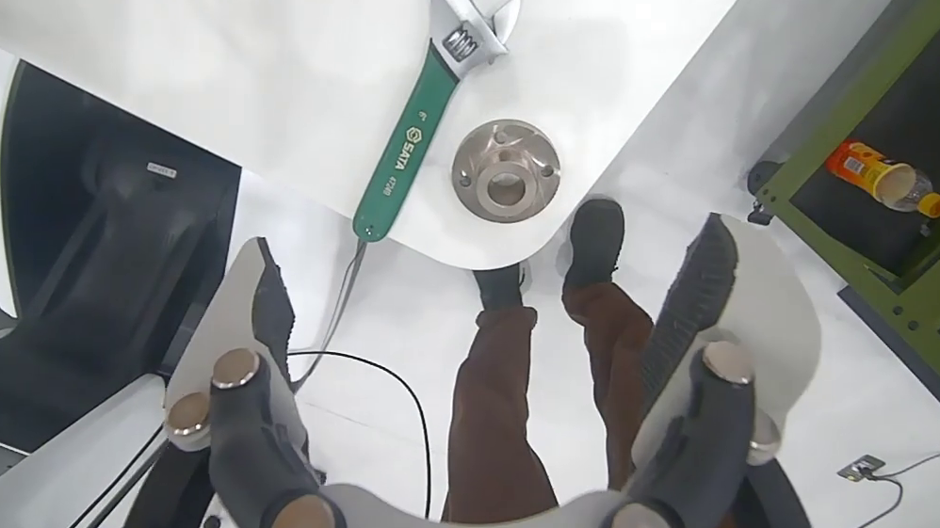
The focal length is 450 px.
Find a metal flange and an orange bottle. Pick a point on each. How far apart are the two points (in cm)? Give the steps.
Metal flange: at (507, 168), depth: about 22.7 cm
Orange bottle: at (876, 177), depth: about 64.9 cm
Offset across the image: about 58.2 cm
Depth offset = 64.9 - 22.7 = 42.2 cm
Straight-line distance = sqrt(offset across the image^2 + depth offset^2) = sqrt(58.2^2 + 42.2^2) = 71.9 cm
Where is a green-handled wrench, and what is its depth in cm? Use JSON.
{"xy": [423, 113], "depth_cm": 22.0}
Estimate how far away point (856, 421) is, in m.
1.253
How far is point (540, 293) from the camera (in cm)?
104.9
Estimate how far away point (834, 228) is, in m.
0.769
